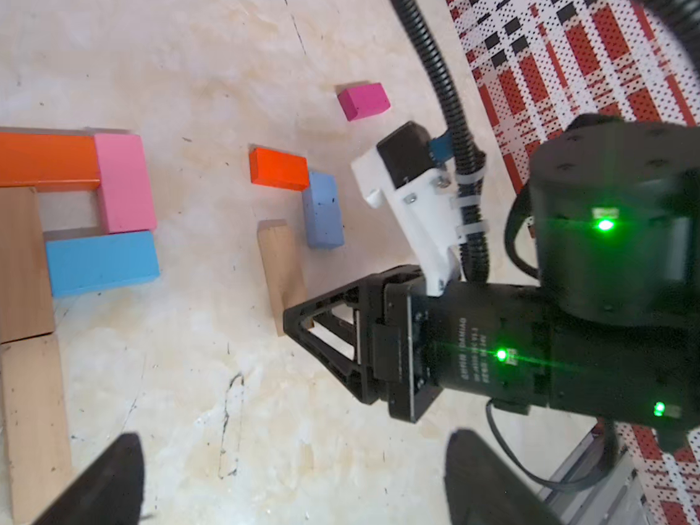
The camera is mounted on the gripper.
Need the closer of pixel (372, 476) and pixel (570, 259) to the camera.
Pixel (570, 259)
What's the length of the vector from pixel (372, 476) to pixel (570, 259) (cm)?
23.7 cm
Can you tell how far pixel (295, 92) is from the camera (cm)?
37.8 cm
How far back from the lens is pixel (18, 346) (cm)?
18.7 cm
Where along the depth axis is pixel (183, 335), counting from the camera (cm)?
25.8 cm
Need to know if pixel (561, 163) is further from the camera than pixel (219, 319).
No
